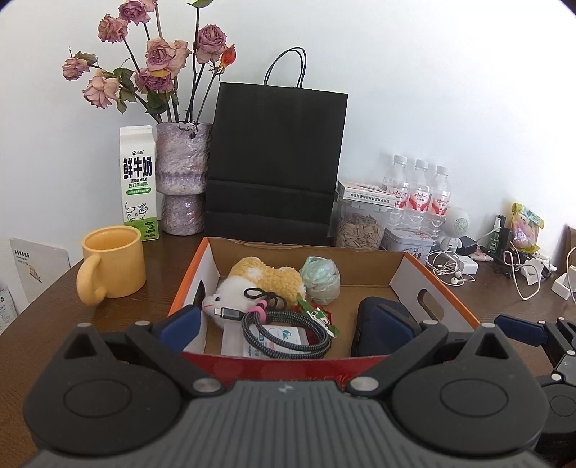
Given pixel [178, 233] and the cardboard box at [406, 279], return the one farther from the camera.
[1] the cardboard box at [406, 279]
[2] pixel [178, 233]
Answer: [2] pixel [178, 233]
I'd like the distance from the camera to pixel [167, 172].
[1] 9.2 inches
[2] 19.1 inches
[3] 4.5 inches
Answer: [2] 19.1 inches
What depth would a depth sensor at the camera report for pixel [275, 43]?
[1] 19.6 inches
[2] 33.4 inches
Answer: [1] 19.6 inches
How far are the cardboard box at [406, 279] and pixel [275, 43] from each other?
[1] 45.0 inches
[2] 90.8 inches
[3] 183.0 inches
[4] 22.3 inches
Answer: [4] 22.3 inches
